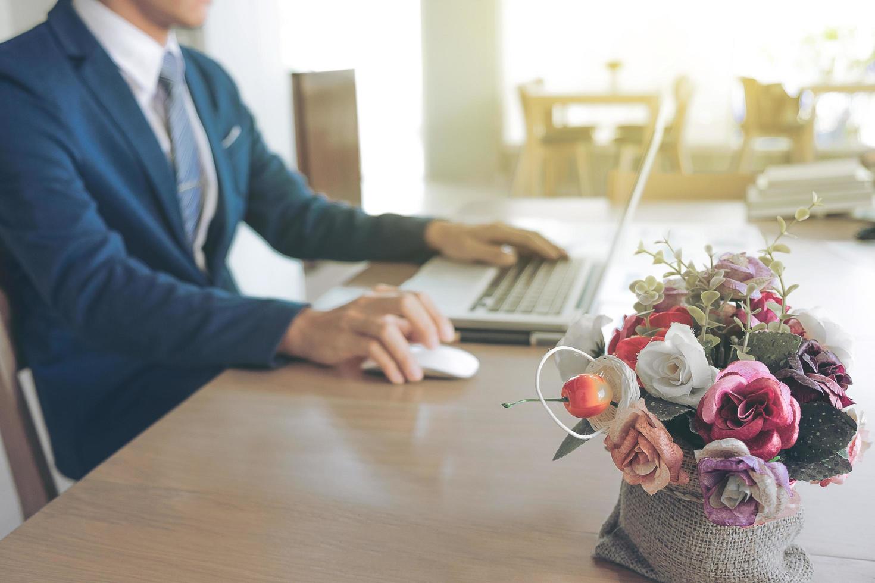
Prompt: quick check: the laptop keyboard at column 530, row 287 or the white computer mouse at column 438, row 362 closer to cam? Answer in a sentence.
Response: Measured from the camera, the closer of the laptop keyboard at column 530, row 287 and the white computer mouse at column 438, row 362 is the white computer mouse.

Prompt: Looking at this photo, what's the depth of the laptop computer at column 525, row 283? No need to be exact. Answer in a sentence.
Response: From where the picture was taken, the laptop computer at column 525, row 283 is about 5 ft away.

